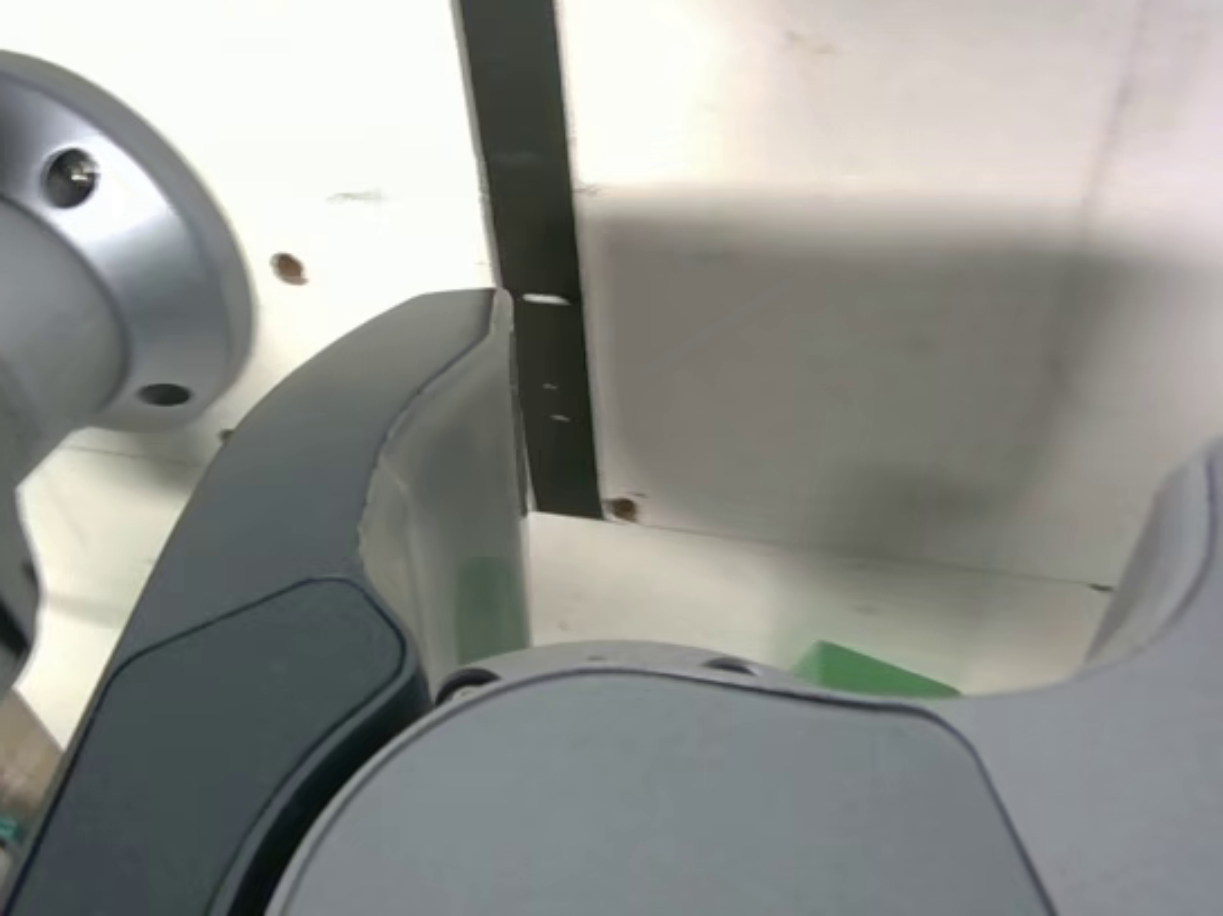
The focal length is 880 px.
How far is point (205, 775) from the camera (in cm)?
6.2
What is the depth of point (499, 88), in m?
0.17
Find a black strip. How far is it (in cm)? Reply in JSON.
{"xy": [528, 176], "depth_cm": 17.8}
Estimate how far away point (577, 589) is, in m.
0.25
